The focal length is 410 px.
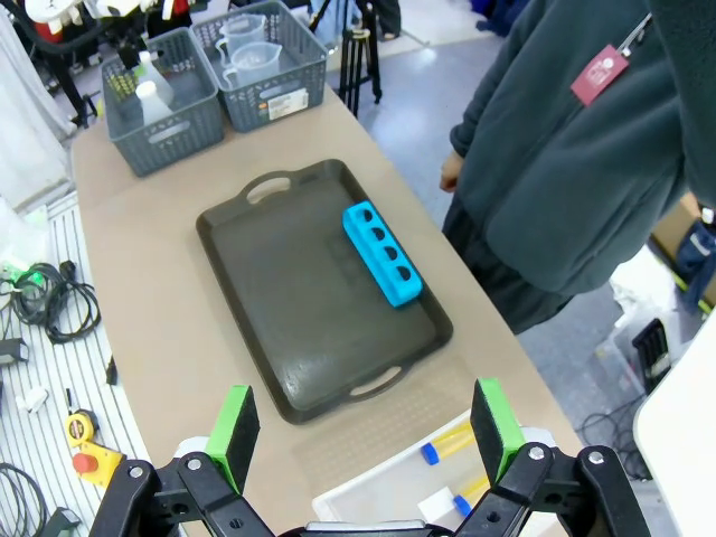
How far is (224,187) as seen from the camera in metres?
0.72

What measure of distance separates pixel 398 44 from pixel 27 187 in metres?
2.39

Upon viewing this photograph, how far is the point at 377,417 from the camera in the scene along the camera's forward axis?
567mm

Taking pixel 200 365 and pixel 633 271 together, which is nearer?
pixel 200 365

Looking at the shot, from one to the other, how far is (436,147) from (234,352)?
68.00 inches

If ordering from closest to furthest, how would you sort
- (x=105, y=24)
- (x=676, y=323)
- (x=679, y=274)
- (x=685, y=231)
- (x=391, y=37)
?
(x=105, y=24) → (x=676, y=323) → (x=685, y=231) → (x=679, y=274) → (x=391, y=37)

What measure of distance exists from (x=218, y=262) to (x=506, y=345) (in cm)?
48.7

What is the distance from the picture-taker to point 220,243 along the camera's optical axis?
666mm

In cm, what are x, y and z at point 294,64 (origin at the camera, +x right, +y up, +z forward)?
(-15.0, 49.6, 85.6)

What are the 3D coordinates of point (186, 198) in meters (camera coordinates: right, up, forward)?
(-0.322, 0.145, 0.705)

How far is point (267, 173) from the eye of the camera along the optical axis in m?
0.69

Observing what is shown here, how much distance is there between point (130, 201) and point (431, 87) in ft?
6.56

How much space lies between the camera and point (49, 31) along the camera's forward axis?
1.15 m

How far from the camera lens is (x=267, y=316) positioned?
2.028ft

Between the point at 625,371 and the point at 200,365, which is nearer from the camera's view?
the point at 200,365

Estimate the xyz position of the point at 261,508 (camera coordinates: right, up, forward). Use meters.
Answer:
(-0.139, -0.331, 0.503)

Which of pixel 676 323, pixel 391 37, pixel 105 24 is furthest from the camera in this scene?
pixel 391 37

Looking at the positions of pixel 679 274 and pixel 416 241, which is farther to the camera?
pixel 679 274

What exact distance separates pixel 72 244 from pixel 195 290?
45.3 cm

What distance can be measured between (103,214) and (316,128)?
18.23 inches

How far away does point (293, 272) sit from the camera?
2.136ft

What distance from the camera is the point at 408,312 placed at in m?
0.63

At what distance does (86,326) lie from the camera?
721 millimetres
